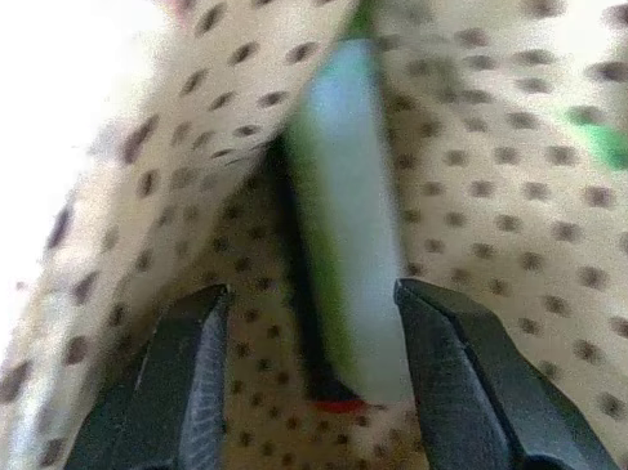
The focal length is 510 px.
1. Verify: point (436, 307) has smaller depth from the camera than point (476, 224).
yes
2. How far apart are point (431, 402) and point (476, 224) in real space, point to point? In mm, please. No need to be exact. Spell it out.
fifty-seven millimetres
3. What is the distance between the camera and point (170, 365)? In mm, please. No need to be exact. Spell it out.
sixty-six millimetres
